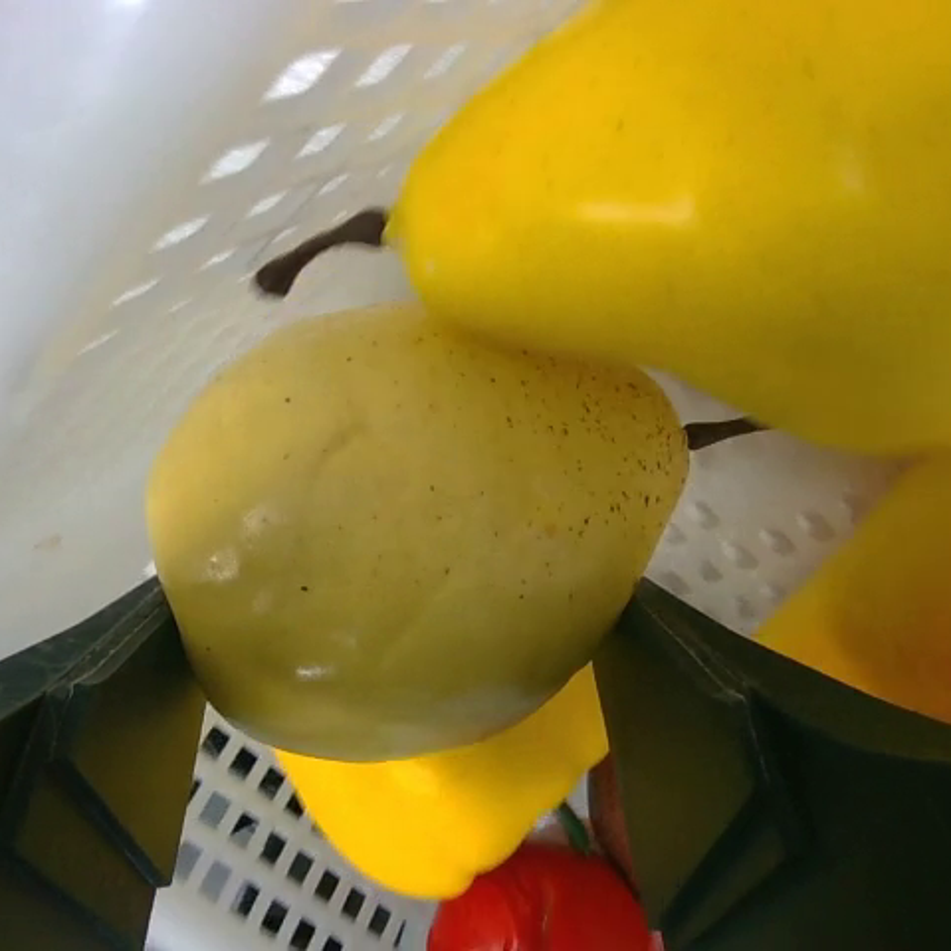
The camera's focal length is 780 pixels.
(1) What's the actual width across the pale yellow fruit at x=411, y=535? Roughly is fine.
Solution: Maybe 7 cm.
(2) i need the depth for the pale yellow fruit at x=411, y=535
Roughly is fine.
Solution: 10 cm or so.
